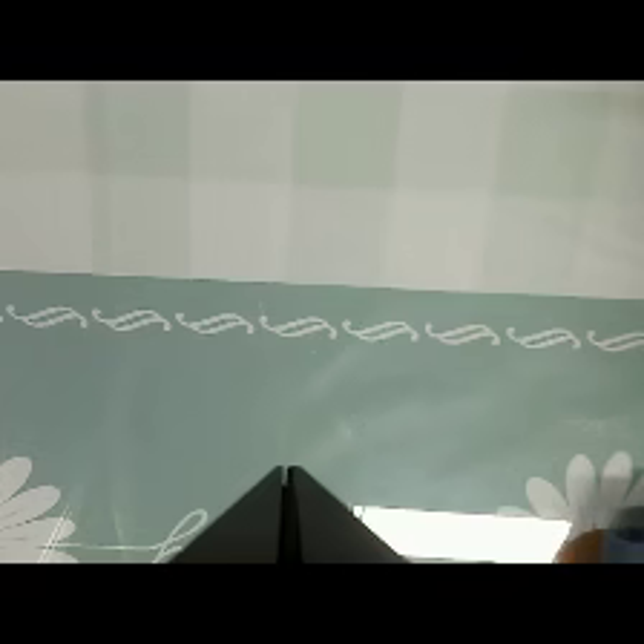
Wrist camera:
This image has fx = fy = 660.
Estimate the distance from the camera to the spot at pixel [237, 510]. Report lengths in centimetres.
The spot at pixel [237, 510] lies at roughly 15.8 centimeters from the camera.
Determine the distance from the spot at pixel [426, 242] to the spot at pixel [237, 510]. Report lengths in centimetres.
Going straight from the spot at pixel [426, 242] to the spot at pixel [237, 510] covers 17.3 centimeters.
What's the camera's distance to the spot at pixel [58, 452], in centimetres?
The distance from the camera to the spot at pixel [58, 452] comes out to 32.0 centimeters.
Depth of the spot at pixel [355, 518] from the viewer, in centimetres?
From the lens, the spot at pixel [355, 518] is about 15.4 centimeters away.
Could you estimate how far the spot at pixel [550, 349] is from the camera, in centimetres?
From where the picture was taken, the spot at pixel [550, 349] is about 30.8 centimeters away.
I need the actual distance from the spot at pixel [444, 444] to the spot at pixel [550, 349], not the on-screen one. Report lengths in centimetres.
Straight-line distance, the spot at pixel [444, 444] to the spot at pixel [550, 349]: 6.7 centimeters.
